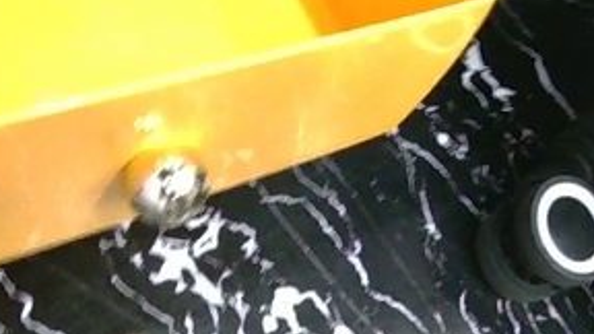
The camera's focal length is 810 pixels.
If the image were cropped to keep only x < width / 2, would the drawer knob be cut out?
No
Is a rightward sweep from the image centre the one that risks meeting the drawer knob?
No
